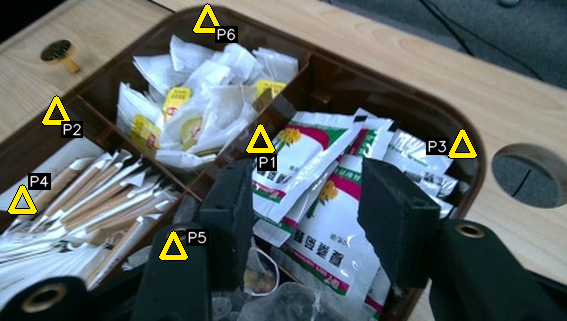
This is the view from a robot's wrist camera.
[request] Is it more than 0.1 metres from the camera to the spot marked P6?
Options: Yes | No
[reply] Yes
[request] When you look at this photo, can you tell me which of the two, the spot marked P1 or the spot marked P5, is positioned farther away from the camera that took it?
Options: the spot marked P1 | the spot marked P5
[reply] the spot marked P1
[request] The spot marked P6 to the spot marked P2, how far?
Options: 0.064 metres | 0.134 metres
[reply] 0.134 metres
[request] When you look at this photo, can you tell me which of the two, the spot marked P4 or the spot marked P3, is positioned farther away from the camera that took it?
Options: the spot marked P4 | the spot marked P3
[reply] the spot marked P4
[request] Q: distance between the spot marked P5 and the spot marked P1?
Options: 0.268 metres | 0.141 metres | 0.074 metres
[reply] 0.141 metres
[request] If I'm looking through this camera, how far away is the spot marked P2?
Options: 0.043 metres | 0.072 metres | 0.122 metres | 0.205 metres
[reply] 0.205 metres
